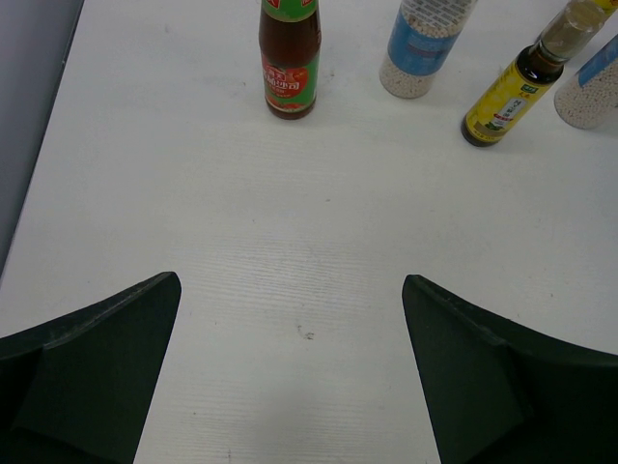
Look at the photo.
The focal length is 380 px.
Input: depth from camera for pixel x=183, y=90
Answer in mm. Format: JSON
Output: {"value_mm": 393}
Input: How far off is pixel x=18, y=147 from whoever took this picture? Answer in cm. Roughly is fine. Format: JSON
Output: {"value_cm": 38}
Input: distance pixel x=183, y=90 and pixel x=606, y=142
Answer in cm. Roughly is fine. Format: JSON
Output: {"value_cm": 45}
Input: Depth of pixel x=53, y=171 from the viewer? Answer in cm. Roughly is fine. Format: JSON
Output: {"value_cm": 37}
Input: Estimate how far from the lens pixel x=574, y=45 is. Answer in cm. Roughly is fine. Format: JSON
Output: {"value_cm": 26}
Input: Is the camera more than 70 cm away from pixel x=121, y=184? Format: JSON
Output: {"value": false}
